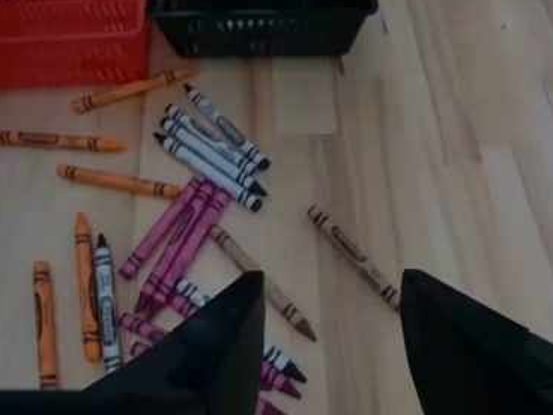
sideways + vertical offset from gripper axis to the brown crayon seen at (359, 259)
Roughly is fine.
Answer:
Right by 3 centimeters; down by 8 centimeters.
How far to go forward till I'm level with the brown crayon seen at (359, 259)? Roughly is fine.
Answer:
17 centimeters.
